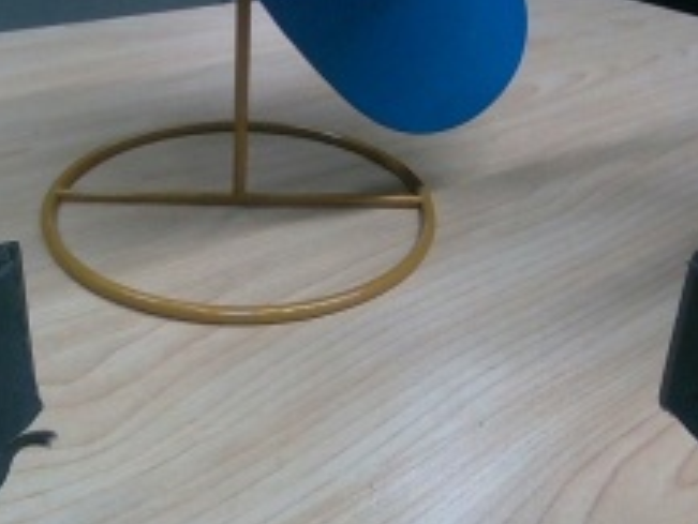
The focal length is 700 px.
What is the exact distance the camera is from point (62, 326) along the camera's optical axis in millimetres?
218

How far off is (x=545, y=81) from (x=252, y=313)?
301 millimetres

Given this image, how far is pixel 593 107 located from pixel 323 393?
292 mm

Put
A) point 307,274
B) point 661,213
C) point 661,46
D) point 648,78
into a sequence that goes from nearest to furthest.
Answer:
1. point 307,274
2. point 661,213
3. point 648,78
4. point 661,46

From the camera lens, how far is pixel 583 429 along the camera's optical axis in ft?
0.668

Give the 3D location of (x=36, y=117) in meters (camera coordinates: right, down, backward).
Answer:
(-0.163, -0.076, -0.350)

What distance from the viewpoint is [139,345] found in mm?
215

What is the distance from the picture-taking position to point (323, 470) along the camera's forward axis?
18.2 centimetres

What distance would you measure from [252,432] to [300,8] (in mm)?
151

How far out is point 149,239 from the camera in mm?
263

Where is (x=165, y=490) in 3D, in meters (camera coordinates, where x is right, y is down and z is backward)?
(-0.046, 0.057, -0.171)

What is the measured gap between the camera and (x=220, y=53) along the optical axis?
0.456 m

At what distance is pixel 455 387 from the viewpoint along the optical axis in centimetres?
21.2

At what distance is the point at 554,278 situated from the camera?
0.266 metres

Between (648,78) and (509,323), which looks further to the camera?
(648,78)

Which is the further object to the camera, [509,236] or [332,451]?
[509,236]

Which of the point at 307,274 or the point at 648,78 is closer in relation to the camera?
the point at 307,274

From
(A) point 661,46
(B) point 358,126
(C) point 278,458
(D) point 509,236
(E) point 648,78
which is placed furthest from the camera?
(A) point 661,46

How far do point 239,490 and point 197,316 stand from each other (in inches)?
2.71

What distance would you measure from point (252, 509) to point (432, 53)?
176 mm

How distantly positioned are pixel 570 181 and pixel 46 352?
24.4 cm

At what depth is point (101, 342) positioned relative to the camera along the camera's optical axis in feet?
0.701

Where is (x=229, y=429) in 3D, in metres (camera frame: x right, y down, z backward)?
(-0.033, 0.046, -0.190)
